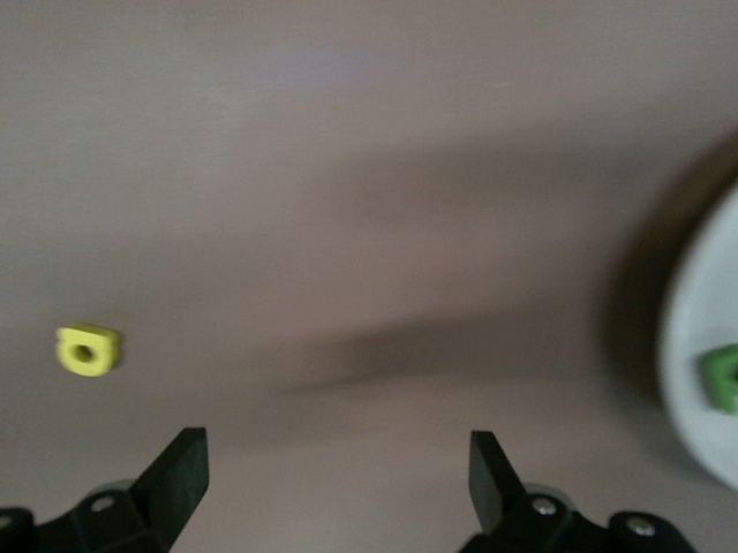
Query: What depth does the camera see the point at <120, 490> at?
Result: Roughly 4.4 inches.
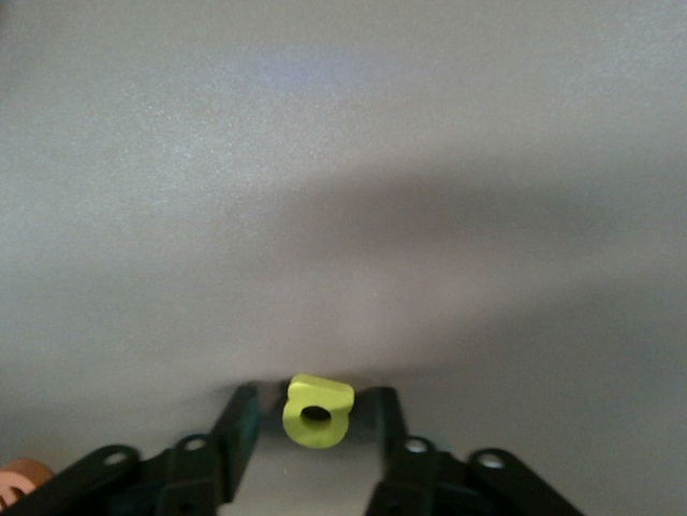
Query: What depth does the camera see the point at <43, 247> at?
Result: Roughly 6.0 inches.
